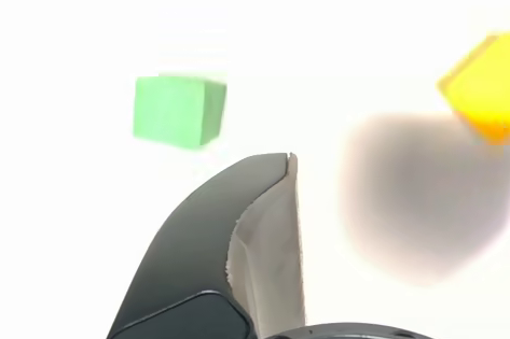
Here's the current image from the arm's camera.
Query: Would the green cube at (177, 109) go between two walls 26mm apart?
Result: No
Query: Depth to the yellow cube at (501, 82), please.
Result: About 211mm
Query: Straight-line distance, the green cube at (177, 109) to the yellow cube at (501, 82)?
Result: About 167mm
